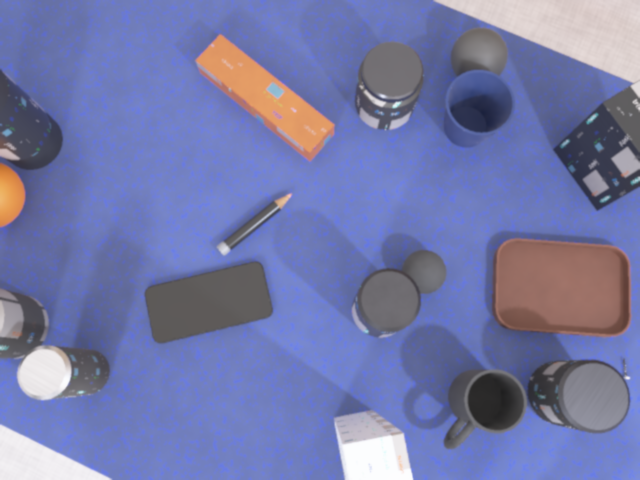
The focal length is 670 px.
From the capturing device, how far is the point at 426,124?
0.849m

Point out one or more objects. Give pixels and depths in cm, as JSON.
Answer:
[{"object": "tray", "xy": [561, 288], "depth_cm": 80.6}, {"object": "can", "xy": [579, 395], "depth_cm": 67.7}]

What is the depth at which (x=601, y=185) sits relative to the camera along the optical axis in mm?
785

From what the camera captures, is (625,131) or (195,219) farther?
(195,219)

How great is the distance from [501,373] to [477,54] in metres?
0.374

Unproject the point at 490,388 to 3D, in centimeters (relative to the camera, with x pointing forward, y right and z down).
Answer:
(78.2, 20.0, 17.4)

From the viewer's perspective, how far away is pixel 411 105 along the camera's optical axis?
78.9cm

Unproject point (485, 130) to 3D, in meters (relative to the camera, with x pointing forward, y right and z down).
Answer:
(0.843, 0.209, -0.139)

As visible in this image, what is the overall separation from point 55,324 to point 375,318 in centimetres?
39.3

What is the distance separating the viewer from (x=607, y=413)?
2.211 feet

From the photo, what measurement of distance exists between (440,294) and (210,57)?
0.406 meters

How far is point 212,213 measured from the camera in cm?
82.6

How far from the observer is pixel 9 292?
73.2 centimetres

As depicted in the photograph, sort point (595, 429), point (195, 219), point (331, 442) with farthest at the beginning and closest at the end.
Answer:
point (195, 219) > point (331, 442) > point (595, 429)

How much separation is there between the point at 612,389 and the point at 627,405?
0.069 ft

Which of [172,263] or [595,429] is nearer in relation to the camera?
[595,429]

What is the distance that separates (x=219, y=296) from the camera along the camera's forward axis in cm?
79.8

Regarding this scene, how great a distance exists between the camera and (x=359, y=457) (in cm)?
49.5
